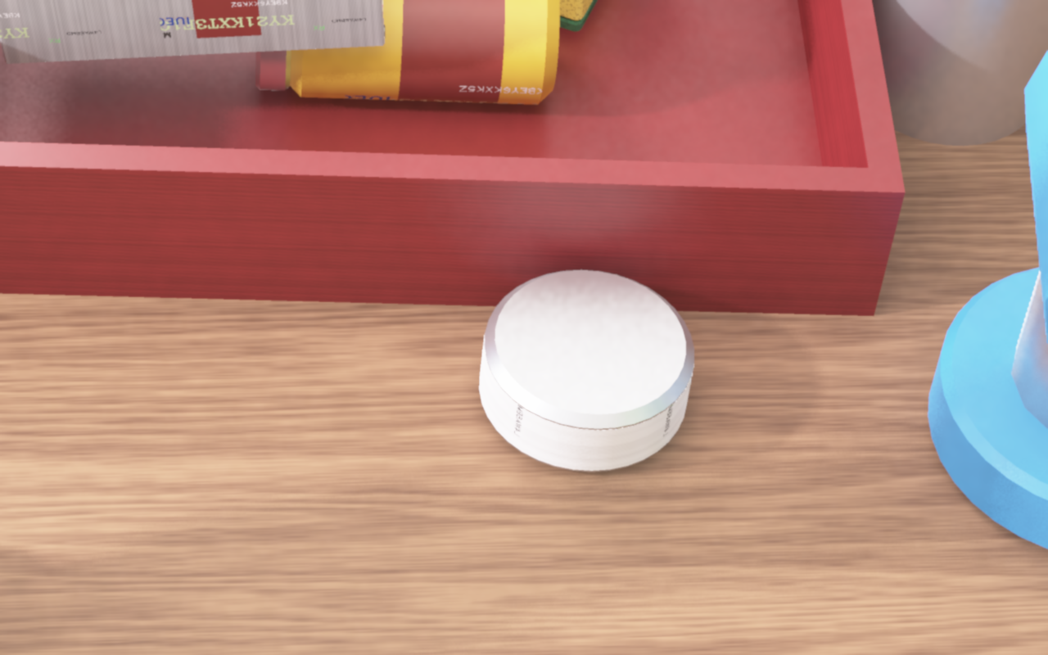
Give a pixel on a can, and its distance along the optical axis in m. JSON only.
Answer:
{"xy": [586, 370], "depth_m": 1.202}

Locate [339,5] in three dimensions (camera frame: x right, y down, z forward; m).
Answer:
(-0.076, -0.133, 1.251)

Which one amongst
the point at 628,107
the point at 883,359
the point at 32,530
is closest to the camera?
the point at 32,530

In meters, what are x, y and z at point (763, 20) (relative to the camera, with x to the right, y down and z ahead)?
(0.111, -0.142, 1.397)

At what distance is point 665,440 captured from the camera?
3.988 feet

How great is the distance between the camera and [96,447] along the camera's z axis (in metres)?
1.200

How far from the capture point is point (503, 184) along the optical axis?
3.983 ft

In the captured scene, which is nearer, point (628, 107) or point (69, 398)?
point (69, 398)

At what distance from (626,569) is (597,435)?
5.4 centimetres

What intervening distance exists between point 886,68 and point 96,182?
1.193ft

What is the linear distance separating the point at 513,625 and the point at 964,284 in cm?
27.4

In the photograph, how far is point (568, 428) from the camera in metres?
1.189

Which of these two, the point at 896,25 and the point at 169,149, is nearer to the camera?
the point at 169,149

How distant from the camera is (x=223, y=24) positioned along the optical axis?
1257mm

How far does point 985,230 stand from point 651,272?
0.164 metres

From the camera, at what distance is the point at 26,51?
1263mm

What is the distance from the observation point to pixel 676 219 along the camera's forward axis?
4.045 ft

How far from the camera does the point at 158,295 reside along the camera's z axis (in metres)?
1.255
